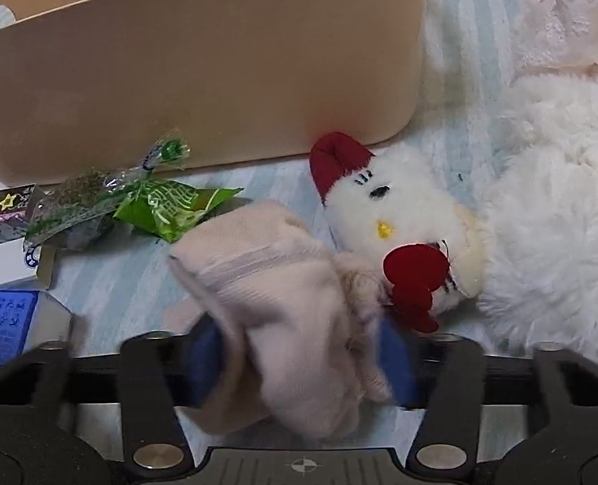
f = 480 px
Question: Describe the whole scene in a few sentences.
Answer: A dark gripper with blue pads is positioned around a bundled piece of beige fabric on a light blue and white striped cloth. Beside the fabric lie a white plush toy with red parts and some fluffy white material, and on the left are small wrapped items and a blue and white object. A beige container stands at the back.

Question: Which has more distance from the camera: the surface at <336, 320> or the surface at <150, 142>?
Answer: The surface at <150, 142>.

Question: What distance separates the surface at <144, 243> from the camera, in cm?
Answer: About 22.8 cm.

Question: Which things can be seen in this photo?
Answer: Beige fabric bundle, white and red plush toy, fluffy white item, small wrapped items, blue and white object, beige container, gripper

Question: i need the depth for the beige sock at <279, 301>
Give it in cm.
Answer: About 11.6 cm.

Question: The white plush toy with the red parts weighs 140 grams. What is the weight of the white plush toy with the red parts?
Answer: The plush toy weighs 140 grams.

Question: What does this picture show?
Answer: It shows a gripper at a bundle of beige fabric, with a plush toy, wrapped items and a container around it on a striped cloth.

